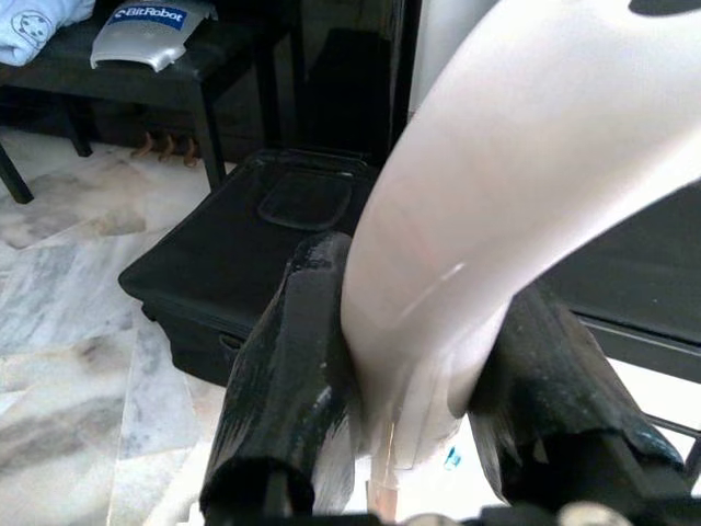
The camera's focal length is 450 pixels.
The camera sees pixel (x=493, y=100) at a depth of 65 millimetres.
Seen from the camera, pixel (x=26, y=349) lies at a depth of 904 millimetres.
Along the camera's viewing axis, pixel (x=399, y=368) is 63 millimetres out.
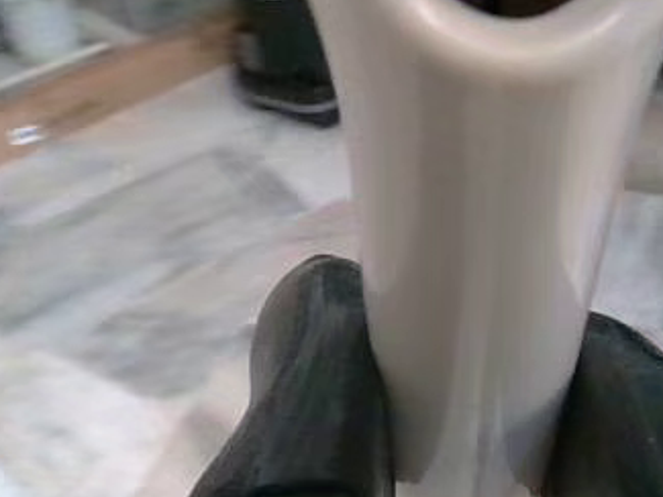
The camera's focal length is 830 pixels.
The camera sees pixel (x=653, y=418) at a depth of 67 millimetres.
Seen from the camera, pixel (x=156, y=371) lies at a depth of 1162 millimetres.
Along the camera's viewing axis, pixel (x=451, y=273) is 68 millimetres out.
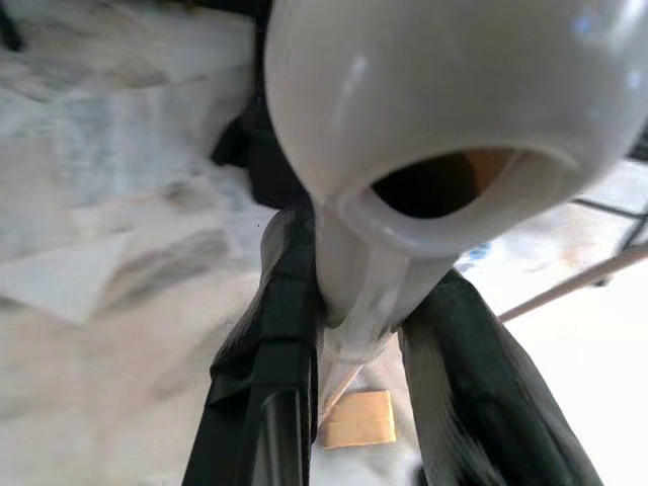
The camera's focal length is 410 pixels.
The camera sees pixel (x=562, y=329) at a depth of 917 millimetres.
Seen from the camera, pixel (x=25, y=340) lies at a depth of 793 millimetres.
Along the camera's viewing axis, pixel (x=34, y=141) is 943 millimetres out.
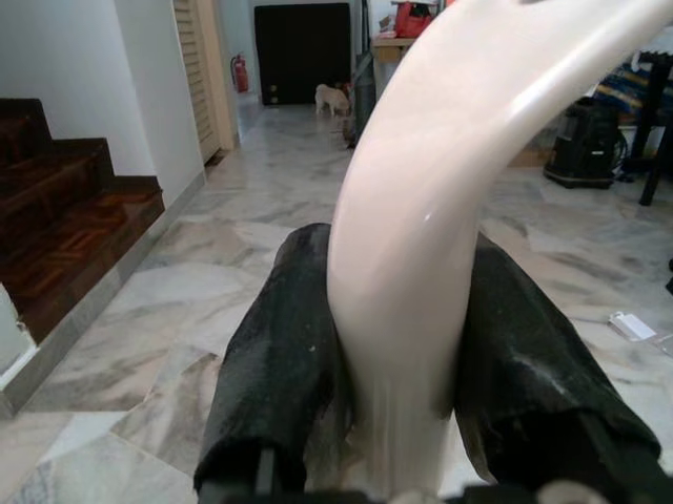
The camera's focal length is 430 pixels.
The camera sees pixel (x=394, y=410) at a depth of 67 millimetres.
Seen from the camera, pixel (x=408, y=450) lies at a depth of 73 millimetres.
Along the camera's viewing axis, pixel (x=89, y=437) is 973 millimetres out.
